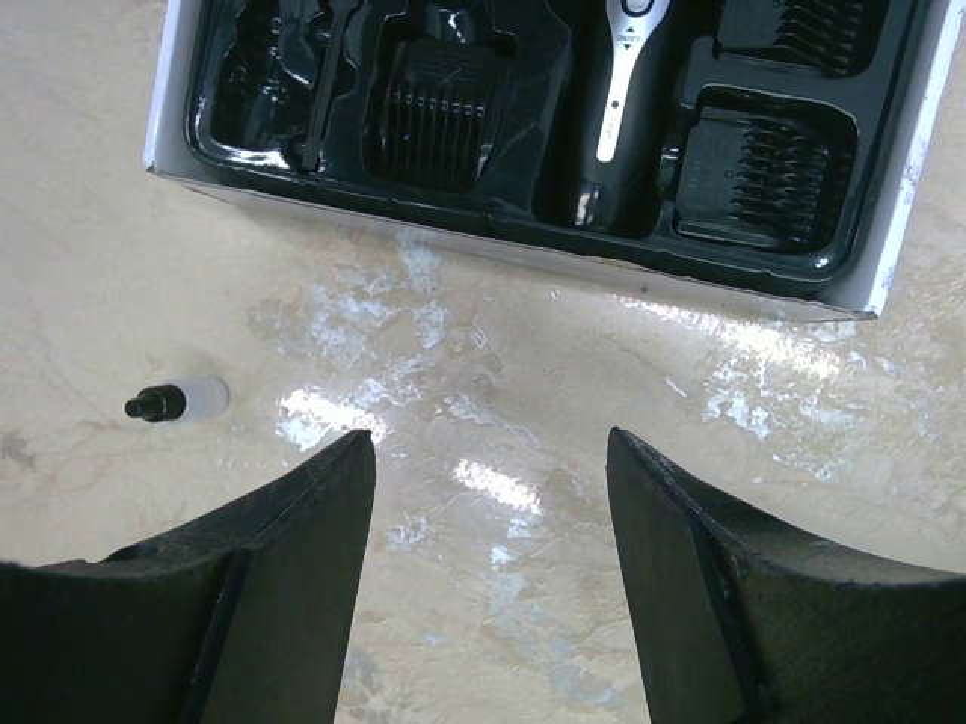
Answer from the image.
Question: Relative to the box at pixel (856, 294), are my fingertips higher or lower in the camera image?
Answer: Lower.

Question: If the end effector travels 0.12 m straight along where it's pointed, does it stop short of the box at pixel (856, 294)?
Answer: No.

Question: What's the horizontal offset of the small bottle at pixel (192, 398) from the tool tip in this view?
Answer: 0.135 m to the left.

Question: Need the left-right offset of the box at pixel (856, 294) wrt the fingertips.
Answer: 0.123 m to the right.

